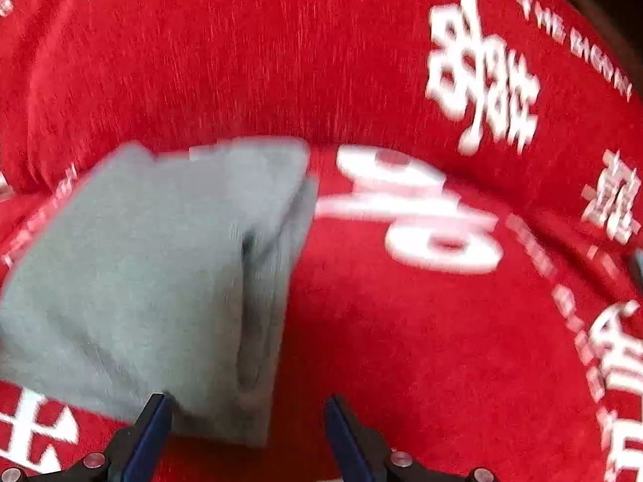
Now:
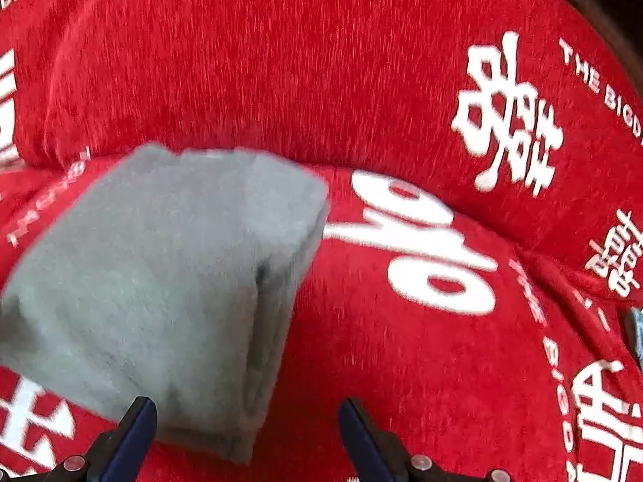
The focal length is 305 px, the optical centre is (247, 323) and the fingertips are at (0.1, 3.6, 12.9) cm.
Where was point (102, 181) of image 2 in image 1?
[86, 188]
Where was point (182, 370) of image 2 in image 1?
[177, 356]
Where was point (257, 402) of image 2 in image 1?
[259, 378]
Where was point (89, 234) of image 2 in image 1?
[77, 236]
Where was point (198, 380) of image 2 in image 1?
[194, 364]
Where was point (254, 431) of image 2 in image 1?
[266, 410]
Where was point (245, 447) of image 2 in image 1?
[258, 429]
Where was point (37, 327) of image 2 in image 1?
[32, 334]
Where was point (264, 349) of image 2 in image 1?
[261, 321]
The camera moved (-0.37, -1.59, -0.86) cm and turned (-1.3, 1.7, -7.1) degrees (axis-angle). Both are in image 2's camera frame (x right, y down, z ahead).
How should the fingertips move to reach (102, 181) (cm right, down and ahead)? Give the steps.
Same point in image 1: (86, 188)
Lens distortion: too large to triangulate
Estimated depth ≈ 22.5 cm
Right of the camera ≈ -12.7 cm
Down from the camera ≈ -12.4 cm
From the fingertips = (right, down, depth) - fingertips = (-12.7, -12.4, 22.5) - (0.1, 3.6, 12.9) = (-12.8, -16.0, 9.6) cm
Between the fingers? no
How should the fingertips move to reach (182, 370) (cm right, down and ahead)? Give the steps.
Same point in image 1: (177, 356)
Lens distortion: small
Corrected for the turn = (177, 356) rotated by (1.3, -1.7, 7.1) degrees = (164, 340)
Shift in y = 340 - 370 = -30 px
Pixels from centre = 340 - 323 = 17 px
Depth = (focal length * move down - pixels from centre * move ahead) / shift = (305 * (-1.59) - 17 * (-0.86)) / (-30) = (-484.95 - (-14.62)) / (-30) = -470.33 / (-30) = 15.7 cm
Right of the camera = (x - centre x) * depth / focal length = (182 - 247) * 15.7 / 305 = -3.3 cm
Down from the camera = (y - centre y) * depth / focal length = (370 - 323) * 15.7 / 305 = 2.4 cm
From the fingertips = (right, down, depth) - fingertips = (-3.3, 2.4, 15.7) - (0.1, 3.6, 12.9) = (-3.4, -1.2, 2.8) cm
Between the fingers? no
